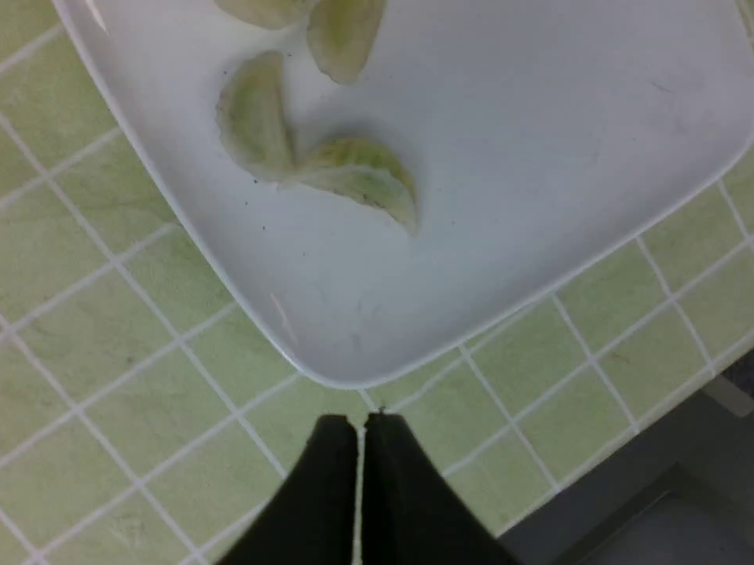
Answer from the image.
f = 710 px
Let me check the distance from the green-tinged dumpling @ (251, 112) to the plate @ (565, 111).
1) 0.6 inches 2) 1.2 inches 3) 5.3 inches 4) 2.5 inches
3)
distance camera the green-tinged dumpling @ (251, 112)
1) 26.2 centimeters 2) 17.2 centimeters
1)
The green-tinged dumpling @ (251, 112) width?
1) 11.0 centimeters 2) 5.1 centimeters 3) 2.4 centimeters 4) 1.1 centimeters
3)
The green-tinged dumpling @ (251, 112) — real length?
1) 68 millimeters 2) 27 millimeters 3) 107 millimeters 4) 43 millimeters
4)
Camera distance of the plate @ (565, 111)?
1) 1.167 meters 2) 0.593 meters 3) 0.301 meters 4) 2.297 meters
3)
